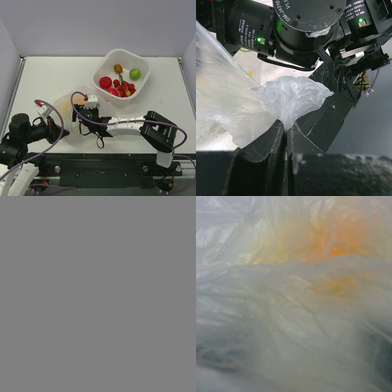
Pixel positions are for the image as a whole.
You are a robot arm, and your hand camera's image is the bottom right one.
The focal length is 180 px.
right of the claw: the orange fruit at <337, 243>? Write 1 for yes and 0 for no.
1

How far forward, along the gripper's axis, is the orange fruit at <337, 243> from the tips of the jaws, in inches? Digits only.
5.4

